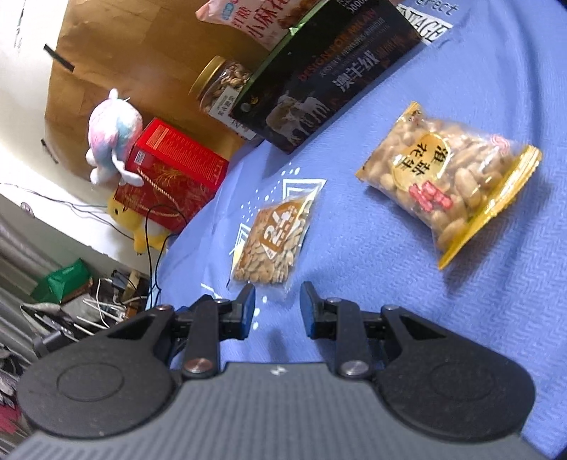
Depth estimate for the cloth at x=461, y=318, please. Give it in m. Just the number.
0.078
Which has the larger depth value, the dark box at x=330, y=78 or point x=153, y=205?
point x=153, y=205
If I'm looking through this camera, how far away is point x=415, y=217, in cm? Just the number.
11.7
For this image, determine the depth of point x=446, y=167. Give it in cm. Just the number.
9.0
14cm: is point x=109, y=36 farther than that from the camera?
yes
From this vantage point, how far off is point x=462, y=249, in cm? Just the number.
8.8
